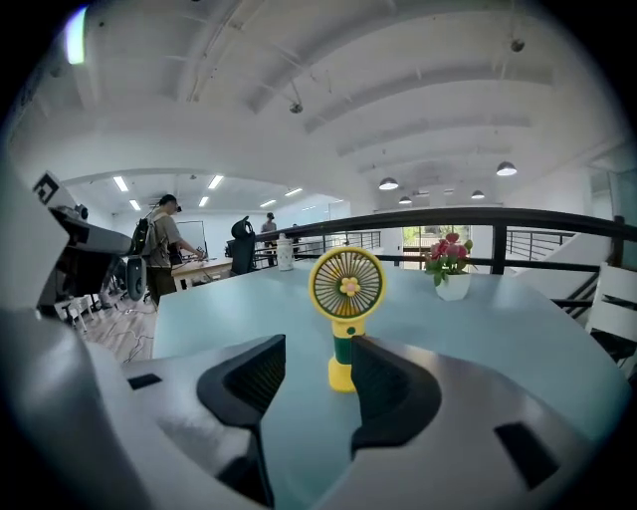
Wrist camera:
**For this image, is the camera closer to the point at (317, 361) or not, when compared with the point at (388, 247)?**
yes

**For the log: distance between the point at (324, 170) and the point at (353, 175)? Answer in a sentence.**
Between the point at (324, 170) and the point at (353, 175), the distance is 1.73 m.

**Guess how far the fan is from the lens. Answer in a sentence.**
The distance between the camera and the fan comes out to 0.14 m.

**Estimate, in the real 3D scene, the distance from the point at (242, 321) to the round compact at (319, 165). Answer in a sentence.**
I don't see the round compact anywhere in the frame.

